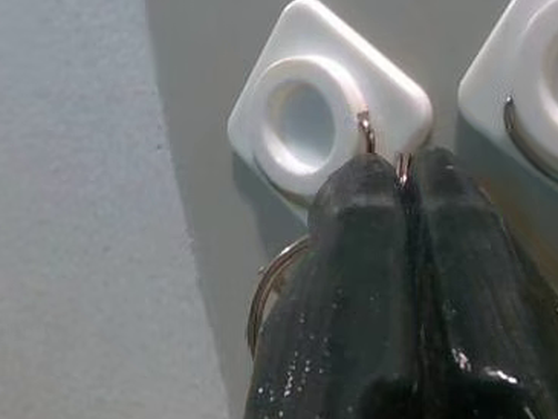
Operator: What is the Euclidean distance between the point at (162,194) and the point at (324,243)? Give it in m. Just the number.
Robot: 0.11
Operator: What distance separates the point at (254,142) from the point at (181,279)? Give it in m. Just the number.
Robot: 0.06
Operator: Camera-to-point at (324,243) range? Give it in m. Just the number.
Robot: 0.07
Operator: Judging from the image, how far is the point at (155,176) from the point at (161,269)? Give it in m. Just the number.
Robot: 0.03
